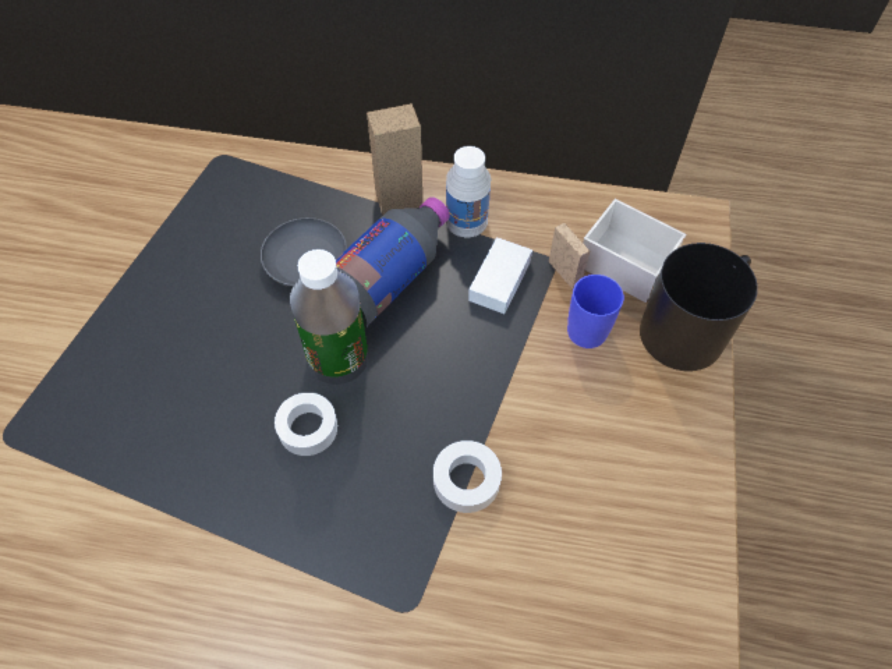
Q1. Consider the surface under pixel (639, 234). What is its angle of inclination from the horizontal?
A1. Around 89 degrees

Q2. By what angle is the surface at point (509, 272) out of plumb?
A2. Around 89 degrees

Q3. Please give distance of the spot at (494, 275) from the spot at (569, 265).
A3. Around 3 inches

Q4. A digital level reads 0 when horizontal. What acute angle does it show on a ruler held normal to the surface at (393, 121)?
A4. Around 90 degrees

